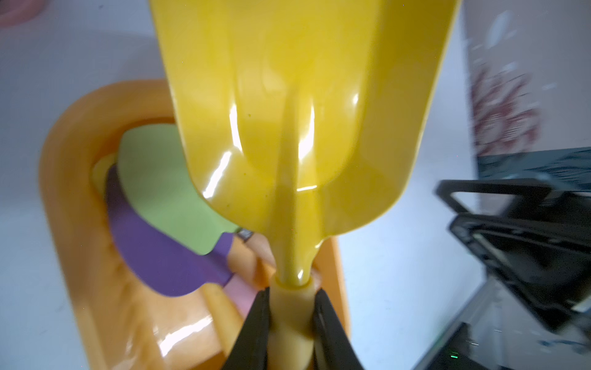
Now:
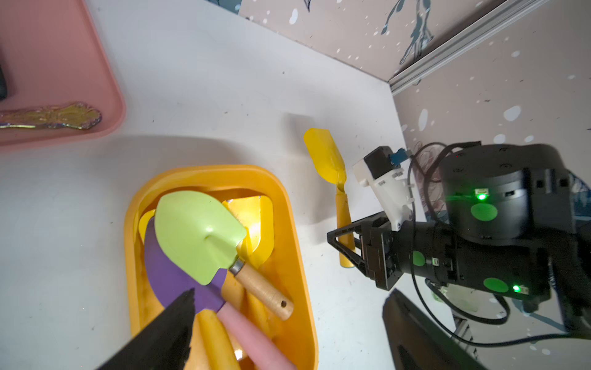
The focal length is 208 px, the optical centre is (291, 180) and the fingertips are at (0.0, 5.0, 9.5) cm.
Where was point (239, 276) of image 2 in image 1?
[249, 243]
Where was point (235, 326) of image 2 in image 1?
[245, 303]
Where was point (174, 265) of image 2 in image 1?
[162, 234]
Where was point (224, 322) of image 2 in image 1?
[232, 300]
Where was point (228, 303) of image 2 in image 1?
[237, 276]
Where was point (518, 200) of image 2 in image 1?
out of view
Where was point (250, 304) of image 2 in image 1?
[265, 275]
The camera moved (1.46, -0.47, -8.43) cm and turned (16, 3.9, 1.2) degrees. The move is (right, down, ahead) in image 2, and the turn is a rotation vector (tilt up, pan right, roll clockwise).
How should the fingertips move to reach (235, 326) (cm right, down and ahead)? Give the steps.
In image 1: (245, 303)
Lens distortion: small
Corrected for the turn = (245, 303) rotated by (-16, -3.9, -1.2) degrees = (220, 406)
Parallax in y = 406 - 326 = 80 px
Pixels from centre = 406 - 180 = 226 px
Depth = (focal length * move down - pixels from centre * move ahead) / parallax = (208 * (-0.47) - 226 * (-8.43)) / 80 = (-97.76 - (-1905.18)) / 80 = 1807.42 / 80 = 22.6 cm
Right of the camera: about -6.2 cm
Down from the camera: about 14.8 cm
Offset = (right, down, depth) - fingertips = (-6.2, 14.8, 22.6) - (0.0, 5.0, 9.5) = (-6.2, 9.8, 13.1) cm
Between the fingers? no
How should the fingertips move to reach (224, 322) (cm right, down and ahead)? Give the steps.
In image 1: (232, 300)
Lens distortion: small
Corrected for the turn = (232, 300) rotated by (-16, -3.9, -1.2) degrees = (203, 402)
Parallax in y = 402 - 322 = 80 px
Pixels from centre = 402 - 180 = 222 px
Depth = (focal length * move down - pixels from centre * move ahead) / parallax = (208 * (-0.47) - 222 * (-8.43)) / 80 = (-97.76 - (-1871.46)) / 80 = 1773.7 / 80 = 22.2 cm
Right of the camera: about -7.2 cm
Down from the camera: about 14.3 cm
Offset = (right, down, depth) - fingertips = (-7.2, 14.3, 22.2) - (0.0, 5.0, 9.5) = (-7.2, 9.3, 12.7) cm
Between the fingers? no
